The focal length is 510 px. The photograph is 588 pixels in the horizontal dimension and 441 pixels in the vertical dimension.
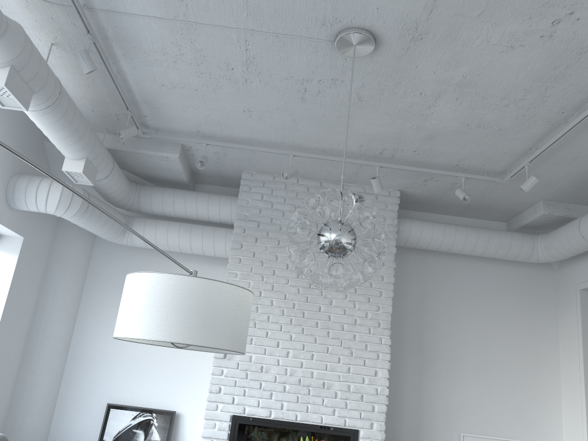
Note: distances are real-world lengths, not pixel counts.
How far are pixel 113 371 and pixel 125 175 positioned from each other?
2.03 metres

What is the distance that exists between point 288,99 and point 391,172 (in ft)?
5.00

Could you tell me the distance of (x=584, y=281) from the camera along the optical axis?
527 centimetres

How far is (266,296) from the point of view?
194 inches

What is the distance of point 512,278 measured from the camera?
226 inches

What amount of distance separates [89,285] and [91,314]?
1.03 ft

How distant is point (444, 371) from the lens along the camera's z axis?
5.40 meters

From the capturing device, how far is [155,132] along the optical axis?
15.2 ft

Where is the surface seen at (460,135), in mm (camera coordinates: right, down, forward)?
(1341, -686, 4095)

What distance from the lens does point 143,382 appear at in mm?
5198

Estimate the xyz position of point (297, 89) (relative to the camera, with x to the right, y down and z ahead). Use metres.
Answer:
(0.03, -0.96, 3.73)

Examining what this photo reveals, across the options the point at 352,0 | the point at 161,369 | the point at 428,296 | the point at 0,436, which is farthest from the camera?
the point at 428,296

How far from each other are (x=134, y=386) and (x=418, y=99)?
390cm

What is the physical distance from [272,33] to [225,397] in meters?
3.18

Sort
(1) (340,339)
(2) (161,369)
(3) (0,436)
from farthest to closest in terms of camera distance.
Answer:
(2) (161,369), (1) (340,339), (3) (0,436)

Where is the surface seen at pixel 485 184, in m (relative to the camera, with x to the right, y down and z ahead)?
(1.87, -0.35, 4.96)

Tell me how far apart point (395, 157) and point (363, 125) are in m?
0.63

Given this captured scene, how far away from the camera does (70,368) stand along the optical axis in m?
5.20

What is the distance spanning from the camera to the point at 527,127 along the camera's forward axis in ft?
12.7

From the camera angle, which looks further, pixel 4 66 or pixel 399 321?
pixel 399 321

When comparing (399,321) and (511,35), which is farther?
(399,321)

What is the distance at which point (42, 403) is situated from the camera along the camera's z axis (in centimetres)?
494

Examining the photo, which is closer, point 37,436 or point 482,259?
point 37,436
